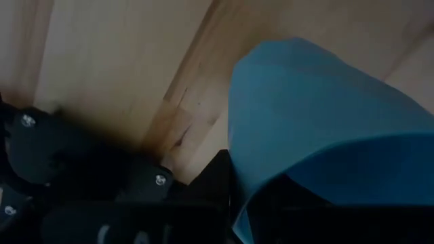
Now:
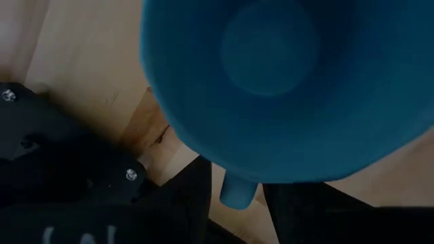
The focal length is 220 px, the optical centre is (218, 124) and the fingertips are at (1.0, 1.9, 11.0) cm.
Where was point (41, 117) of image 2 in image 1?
[63, 137]
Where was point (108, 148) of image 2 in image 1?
[134, 158]
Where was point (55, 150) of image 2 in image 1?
[82, 166]
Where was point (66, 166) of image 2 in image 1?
[96, 179]
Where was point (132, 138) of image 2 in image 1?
[152, 144]
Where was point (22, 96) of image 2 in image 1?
[41, 120]
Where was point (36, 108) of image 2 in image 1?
[57, 129]
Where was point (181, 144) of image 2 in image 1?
[201, 143]
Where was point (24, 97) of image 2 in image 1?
[42, 120]
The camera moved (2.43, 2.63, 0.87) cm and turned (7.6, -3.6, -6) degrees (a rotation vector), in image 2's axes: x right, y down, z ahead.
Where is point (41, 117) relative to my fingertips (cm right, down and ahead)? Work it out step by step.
Match in image 1: (63, 137)
Lens distortion: small
Without the rotation = (63, 137) rotated by (-7.6, 3.6, 6) degrees = (79, 150)
Disparity in x = 79 - 41 = 38 px
Pixels from centre = 79 - 218 = -139 px
Depth = (focal length * move right - pixels from centre * move ahead) / disparity = (220 * 2.43 - (-139) * 0.87) / 38 = (534.6 - (-120.93)) / 38 = 655.53 / 38 = 17.3 cm
Right of the camera: about -14.1 cm
Down from the camera: about -0.5 cm
Offset = (right, down, depth) - fingertips = (-14.1, -0.5, 17.3) - (1.0, 1.9, 11.0) = (-15.1, -2.4, 6.3) cm
Between the fingers? no
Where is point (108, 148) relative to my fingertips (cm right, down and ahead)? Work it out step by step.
Match in image 1: (134, 158)
Lens distortion: small
Without the rotation = (134, 158) rotated by (-7.6, 3.6, 6) degrees = (143, 179)
Disparity in x = 143 - 108 = 35 px
Pixels from centre = 143 - 218 = -75 px
Depth = (focal length * move right - pixels from centre * move ahead) / disparity = (220 * 2.43 - (-75) * 0.87) / 35 = (534.6 - (-65.25)) / 35 = 599.85 / 35 = 17.1 cm
Right of the camera = (x - centre x) * depth / focal length = (108 - 218) * 17.1 / 220 = -8.6 cm
Down from the camera = (y - centre y) * depth / focal length = (148 - 124) * 17.1 / 220 = 1.9 cm
Offset = (right, down, depth) - fingertips = (-8.6, 1.9, 17.1) - (1.0, 1.9, 11.0) = (-9.6, 0.0, 6.1) cm
Between the fingers? no
